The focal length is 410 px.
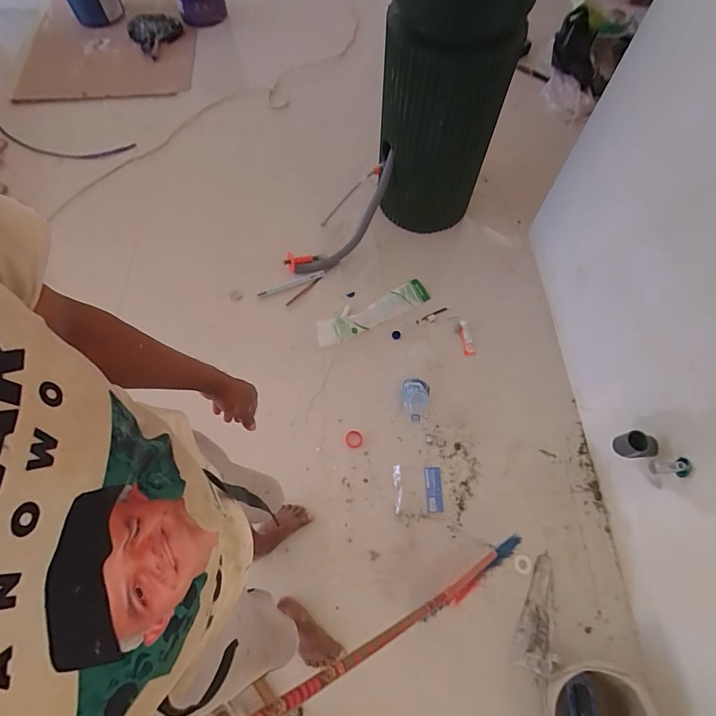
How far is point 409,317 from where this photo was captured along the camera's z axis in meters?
1.58

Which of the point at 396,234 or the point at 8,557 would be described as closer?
the point at 8,557

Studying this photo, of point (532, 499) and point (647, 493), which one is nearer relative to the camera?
point (647, 493)

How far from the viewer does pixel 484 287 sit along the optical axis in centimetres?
166.4

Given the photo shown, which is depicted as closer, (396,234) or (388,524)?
(388,524)

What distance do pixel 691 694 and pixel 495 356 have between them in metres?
1.02

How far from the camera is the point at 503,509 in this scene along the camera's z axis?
129.4 cm

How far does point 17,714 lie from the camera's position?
0.17 meters

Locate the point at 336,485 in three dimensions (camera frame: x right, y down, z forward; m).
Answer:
(-0.072, 0.415, 1.344)

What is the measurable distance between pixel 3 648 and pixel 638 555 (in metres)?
1.46

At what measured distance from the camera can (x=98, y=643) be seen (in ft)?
0.72

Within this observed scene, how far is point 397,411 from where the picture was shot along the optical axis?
1.43 m

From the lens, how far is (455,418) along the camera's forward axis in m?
1.42

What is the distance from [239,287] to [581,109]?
1.76 meters

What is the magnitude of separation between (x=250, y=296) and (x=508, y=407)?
3.483 ft

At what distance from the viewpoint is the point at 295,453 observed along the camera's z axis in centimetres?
137.5

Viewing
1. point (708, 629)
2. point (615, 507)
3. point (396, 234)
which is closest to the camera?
point (708, 629)

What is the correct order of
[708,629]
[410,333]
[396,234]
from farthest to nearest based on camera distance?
[396,234], [410,333], [708,629]

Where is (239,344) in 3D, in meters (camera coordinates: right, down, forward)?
(-0.477, -0.053, 1.669)

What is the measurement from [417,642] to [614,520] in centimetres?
69.3

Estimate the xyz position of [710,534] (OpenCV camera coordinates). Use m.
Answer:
(0.874, 0.437, 1.025)

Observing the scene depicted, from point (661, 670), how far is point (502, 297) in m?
1.21

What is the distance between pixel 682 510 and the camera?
1.07 metres
